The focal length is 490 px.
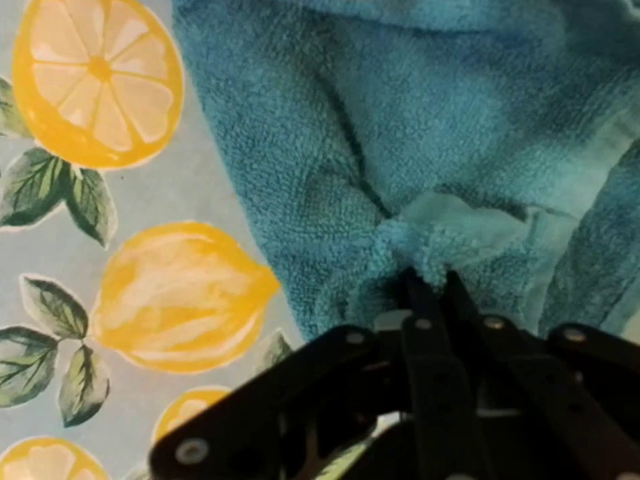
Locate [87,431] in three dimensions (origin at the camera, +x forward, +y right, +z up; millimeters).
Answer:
(238, -110, -91)

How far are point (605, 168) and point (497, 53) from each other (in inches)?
2.18

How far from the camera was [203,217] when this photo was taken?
0.687ft

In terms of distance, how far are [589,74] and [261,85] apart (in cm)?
11.7

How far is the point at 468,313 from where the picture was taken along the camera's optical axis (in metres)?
0.133

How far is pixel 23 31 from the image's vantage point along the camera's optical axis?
8.45 inches

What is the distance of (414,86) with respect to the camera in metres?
0.181

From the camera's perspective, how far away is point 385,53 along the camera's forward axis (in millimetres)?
183

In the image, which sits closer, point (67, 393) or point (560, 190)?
point (560, 190)

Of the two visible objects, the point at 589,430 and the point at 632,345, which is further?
the point at 632,345

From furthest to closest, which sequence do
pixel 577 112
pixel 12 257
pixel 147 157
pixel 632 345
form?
pixel 12 257 → pixel 147 157 → pixel 577 112 → pixel 632 345

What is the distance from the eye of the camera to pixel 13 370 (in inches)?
9.49

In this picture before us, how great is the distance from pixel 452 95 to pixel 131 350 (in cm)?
17.6

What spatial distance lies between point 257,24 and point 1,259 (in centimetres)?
15.9

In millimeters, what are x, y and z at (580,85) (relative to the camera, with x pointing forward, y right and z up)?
(165, 90, 53)

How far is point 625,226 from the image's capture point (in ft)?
0.555

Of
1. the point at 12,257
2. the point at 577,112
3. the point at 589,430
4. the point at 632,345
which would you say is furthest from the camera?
the point at 12,257

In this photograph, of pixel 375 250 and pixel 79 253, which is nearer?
pixel 375 250

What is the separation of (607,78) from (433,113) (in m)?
0.059

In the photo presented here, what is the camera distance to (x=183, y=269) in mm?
215

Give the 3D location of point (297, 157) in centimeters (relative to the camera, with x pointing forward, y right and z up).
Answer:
(18.3, -0.8, 3.1)

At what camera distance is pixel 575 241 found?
0.570 ft

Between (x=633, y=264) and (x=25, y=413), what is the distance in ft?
0.904
